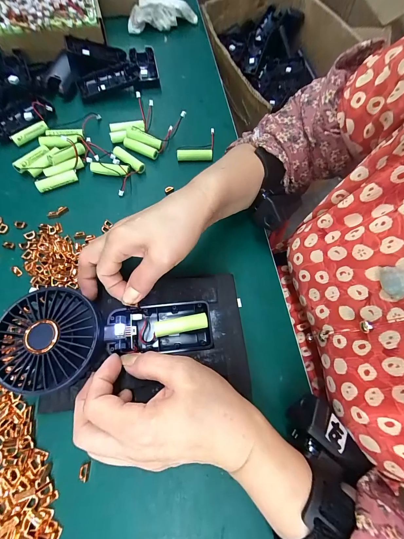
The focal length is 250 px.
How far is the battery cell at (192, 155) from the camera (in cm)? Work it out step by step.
Endpoints: (176, 155), (212, 155)
Actual size ≈ 5.1 cm
Size in the image = 212 − 176 = 36 px
Depth = focal length × actual size ÷ size in the image = 250 × 5.1 ÷ 36 = 35.4 cm
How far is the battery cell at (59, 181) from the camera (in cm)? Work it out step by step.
Endpoints: (36, 188), (77, 175)
Actual size ≈ 5.5 cm
Size in the image = √((77 − 36)² + (188 − 175)²) = 43 px
Depth = focal length × actual size ÷ size in the image = 250 × 5.5 ÷ 43 = 32.0 cm
